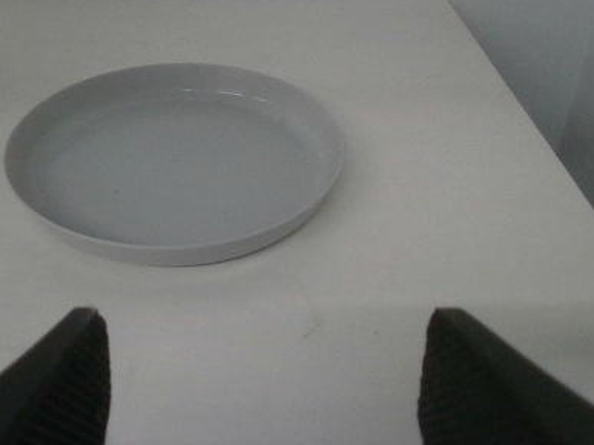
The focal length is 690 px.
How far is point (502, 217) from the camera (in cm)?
37.3
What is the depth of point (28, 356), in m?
0.095
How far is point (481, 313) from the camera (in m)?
0.315
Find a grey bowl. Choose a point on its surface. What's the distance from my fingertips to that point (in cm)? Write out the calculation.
Where the fingertips would meet: at (272, 352), depth ≈ 11.9 cm
Grey bowl: at (177, 161), depth ≈ 40.9 cm
Ahead = object depth − fingertip depth = 40.9 − 11.9 = 29.0 cm
Right of the fingertips ≈ -4.0 cm
Down from the fingertips ≈ -3.5 cm
Straight-line distance = √(ahead² + right² + down²) = √(29.0² + (-4.0)² + (-3.5)²) = 29.5 cm
